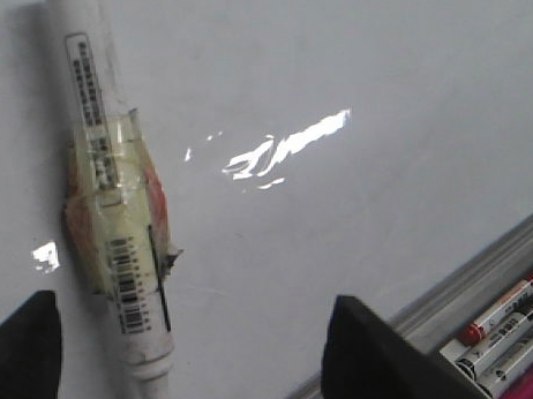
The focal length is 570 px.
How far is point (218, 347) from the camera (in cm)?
18.7
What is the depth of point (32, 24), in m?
0.168
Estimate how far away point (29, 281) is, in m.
0.161
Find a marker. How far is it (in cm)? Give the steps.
Pixel: (115, 209)
Edges: (67, 202), (157, 177)
Apparent span = sqrt((157 - 67)**2 + (202 - 177)**2) = 93 px
Actual span ~ 2.7 cm
Distance from the camera = focal length * actual span / apparent span = 570 * 2.7 / 93 = 16.5 cm
